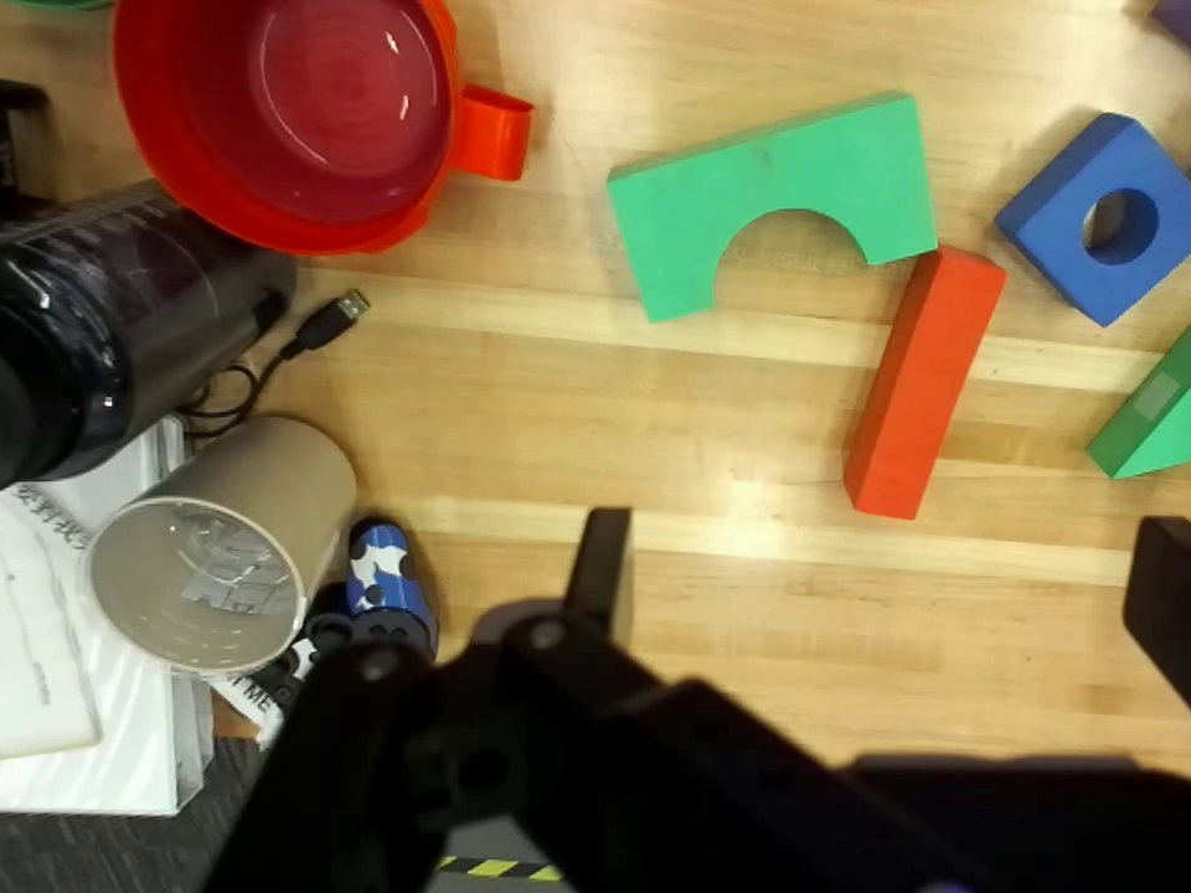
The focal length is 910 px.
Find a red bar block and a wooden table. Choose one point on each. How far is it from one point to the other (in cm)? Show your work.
Red bar block: pixel (924, 386), depth ≈ 48.2 cm
Wooden table: pixel (480, 396), depth ≈ 51.1 cm
Difference across the image ≈ 24.3 cm
Depth difference = 51.1 - 48.2 = 2.9 cm
Distance = √(difference across the image² + depth difference²) = √(24.3² + 2.9²) = 24.5 cm
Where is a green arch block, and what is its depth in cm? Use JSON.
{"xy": [778, 185], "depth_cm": 43.5}
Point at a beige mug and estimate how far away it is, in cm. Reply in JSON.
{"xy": [221, 545], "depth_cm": 48.1}
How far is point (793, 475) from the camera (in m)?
0.541
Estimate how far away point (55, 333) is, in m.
0.315
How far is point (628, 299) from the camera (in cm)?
49.3
